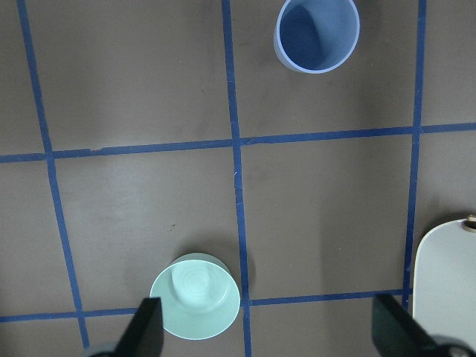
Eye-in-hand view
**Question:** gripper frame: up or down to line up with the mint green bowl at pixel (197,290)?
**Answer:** down

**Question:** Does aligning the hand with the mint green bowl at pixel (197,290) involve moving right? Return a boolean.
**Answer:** false

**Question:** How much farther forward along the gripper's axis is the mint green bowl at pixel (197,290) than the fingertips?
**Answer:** 0.32 m

